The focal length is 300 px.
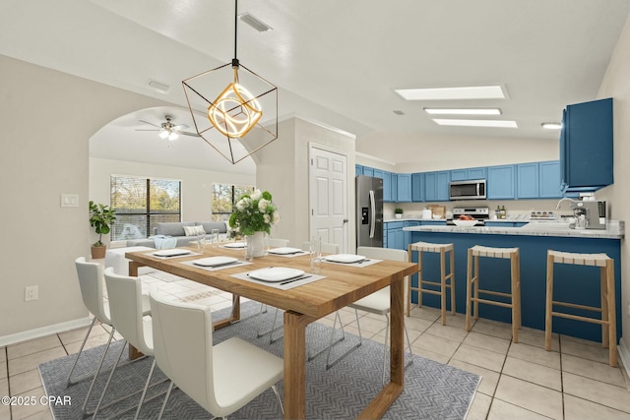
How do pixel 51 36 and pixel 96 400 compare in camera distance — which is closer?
pixel 96 400

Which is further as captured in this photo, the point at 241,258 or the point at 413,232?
the point at 413,232

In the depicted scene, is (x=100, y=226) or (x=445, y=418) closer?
(x=445, y=418)

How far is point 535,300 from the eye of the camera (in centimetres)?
268

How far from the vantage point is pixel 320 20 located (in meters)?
2.08

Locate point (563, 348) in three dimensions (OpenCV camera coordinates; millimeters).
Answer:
(1922, 1073, 2314)

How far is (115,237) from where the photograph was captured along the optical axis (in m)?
7.56

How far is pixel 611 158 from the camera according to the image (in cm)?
237

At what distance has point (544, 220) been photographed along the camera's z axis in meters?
5.47

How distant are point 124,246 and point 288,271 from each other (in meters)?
7.73

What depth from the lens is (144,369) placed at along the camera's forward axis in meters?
2.05

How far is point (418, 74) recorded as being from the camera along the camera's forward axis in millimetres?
2736

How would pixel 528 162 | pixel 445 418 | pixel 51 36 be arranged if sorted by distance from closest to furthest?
pixel 445 418 → pixel 51 36 → pixel 528 162

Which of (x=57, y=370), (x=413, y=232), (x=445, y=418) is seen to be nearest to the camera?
(x=445, y=418)

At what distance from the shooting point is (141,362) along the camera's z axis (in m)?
2.14

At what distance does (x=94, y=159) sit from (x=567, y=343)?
8.80m

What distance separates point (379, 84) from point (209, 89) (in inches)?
78.1

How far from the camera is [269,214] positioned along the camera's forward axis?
208cm

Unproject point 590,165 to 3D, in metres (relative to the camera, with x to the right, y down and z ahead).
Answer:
(2.27, -0.37, 2.47)

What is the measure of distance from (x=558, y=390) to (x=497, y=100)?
9.01ft

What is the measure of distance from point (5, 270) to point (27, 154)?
99 cm

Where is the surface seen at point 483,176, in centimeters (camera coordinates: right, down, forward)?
(353, -70, 625)

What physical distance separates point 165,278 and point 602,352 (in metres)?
5.21
